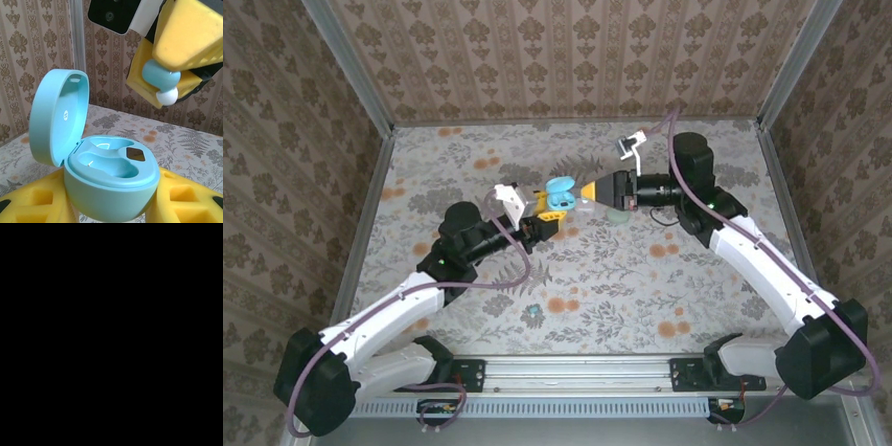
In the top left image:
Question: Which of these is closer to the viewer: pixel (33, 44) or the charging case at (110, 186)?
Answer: the charging case at (110, 186)

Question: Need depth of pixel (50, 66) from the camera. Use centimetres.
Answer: 72.8 centimetres

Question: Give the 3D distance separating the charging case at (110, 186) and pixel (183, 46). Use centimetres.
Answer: 7.4 centimetres

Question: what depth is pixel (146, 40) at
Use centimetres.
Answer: 14.4 centimetres

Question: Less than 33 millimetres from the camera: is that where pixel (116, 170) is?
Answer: nope

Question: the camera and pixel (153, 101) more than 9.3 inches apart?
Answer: nope

